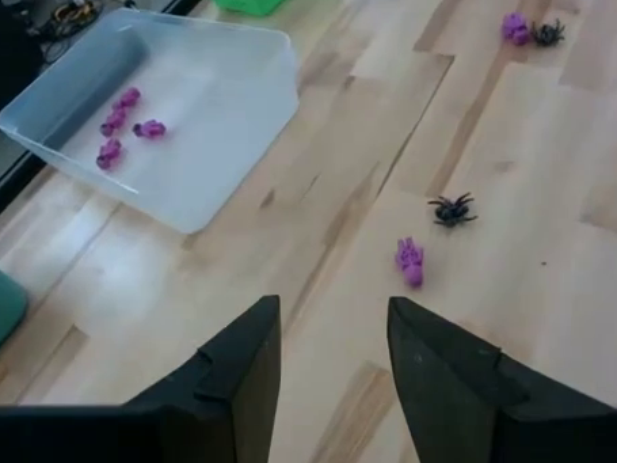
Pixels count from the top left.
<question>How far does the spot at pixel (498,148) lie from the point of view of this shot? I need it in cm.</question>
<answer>33.4 centimetres.</answer>
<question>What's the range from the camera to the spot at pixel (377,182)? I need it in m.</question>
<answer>0.344 metres.</answer>
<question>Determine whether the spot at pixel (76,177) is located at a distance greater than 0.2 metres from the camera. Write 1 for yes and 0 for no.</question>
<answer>1</answer>
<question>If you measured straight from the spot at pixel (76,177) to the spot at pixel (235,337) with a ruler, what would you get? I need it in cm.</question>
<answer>42.2 centimetres.</answer>
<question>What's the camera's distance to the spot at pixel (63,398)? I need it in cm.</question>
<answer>30.8 centimetres.</answer>
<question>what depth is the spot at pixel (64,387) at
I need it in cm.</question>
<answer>31.3 centimetres.</answer>
